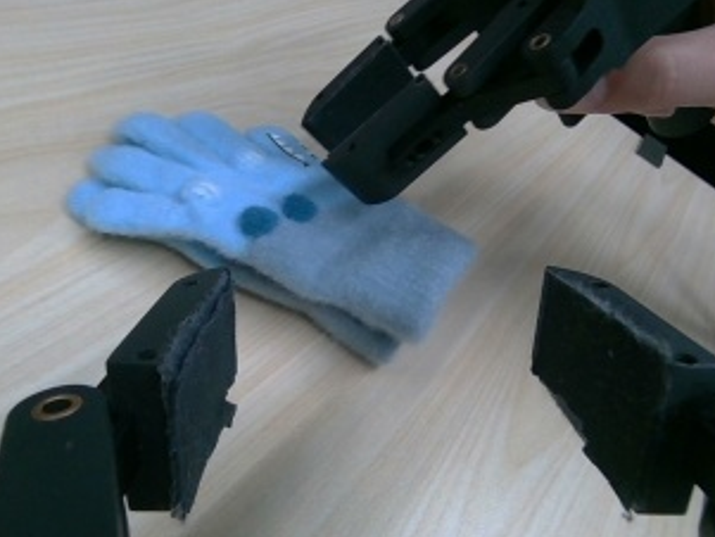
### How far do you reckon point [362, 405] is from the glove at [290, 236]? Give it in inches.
They're about 2.3 in apart.

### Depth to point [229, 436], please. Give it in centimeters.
Estimated at 14.2 cm.

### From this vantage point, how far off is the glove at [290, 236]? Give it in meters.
0.171 m, roughly.

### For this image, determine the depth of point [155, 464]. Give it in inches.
The depth is 2.7 in.

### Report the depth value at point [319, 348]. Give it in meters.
The camera is 0.172 m from point [319, 348].

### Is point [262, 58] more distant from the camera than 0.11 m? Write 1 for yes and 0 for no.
1

